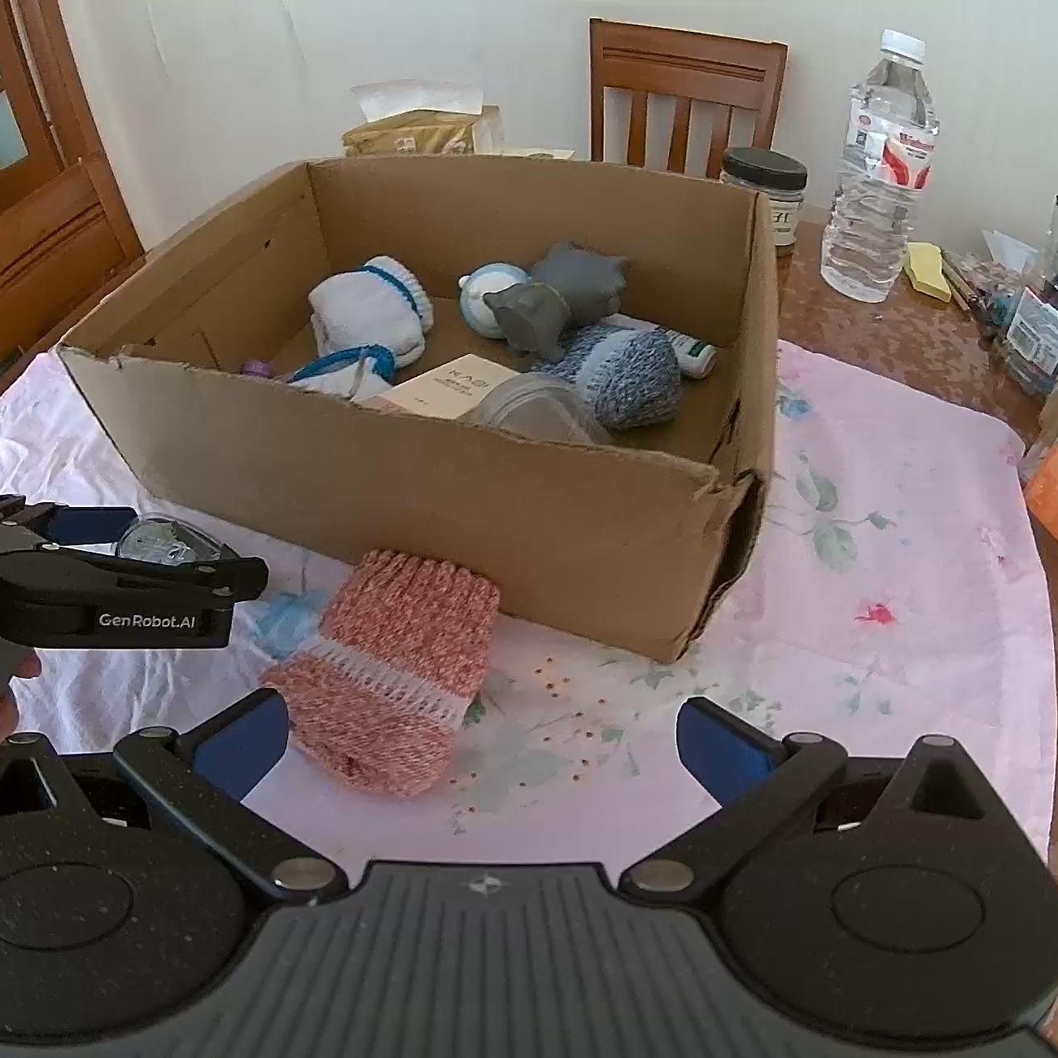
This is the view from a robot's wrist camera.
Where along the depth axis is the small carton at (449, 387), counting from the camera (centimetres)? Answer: 27.2 cm
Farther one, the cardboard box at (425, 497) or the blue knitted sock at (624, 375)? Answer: the blue knitted sock
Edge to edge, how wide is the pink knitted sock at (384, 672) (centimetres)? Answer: 5.9 cm
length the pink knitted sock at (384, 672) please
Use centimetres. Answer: 8.3 cm
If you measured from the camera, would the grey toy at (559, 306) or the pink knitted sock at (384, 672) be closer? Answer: the pink knitted sock
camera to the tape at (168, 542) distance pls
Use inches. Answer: 10.3 in
